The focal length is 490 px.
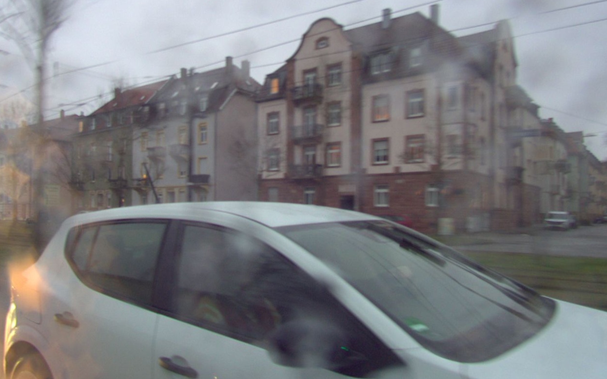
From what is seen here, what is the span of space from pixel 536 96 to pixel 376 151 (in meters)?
27.6

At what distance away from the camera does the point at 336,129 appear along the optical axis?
42412 mm

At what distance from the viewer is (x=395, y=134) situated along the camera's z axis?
39.7 m

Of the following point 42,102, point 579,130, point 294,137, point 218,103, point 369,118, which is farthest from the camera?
point 218,103

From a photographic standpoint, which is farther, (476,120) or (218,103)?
(218,103)

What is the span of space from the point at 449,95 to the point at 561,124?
25611 mm

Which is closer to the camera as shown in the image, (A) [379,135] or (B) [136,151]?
(A) [379,135]

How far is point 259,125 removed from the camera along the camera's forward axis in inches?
1865

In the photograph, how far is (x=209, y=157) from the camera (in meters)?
50.9

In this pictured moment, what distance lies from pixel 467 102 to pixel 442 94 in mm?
1929

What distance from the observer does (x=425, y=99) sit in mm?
38647

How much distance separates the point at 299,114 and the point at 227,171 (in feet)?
37.0

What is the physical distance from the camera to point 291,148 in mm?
44803

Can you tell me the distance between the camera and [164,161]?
5461 centimetres

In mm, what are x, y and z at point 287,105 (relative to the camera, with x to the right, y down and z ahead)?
(-1491, -7503, 45109)

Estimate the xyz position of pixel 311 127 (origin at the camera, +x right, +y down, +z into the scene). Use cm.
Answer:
(65, -538, 4399)

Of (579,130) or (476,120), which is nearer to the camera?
(579,130)

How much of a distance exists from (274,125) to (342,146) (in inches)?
314

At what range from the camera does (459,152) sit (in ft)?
101

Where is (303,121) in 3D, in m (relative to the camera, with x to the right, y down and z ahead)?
(-0.14, -5.96, 44.33)

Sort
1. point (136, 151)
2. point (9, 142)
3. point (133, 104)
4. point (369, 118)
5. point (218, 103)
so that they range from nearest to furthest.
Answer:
point (133, 104) < point (9, 142) < point (369, 118) < point (218, 103) < point (136, 151)

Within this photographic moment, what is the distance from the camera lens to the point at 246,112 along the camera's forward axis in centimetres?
5419

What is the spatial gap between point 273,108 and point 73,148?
35579 millimetres
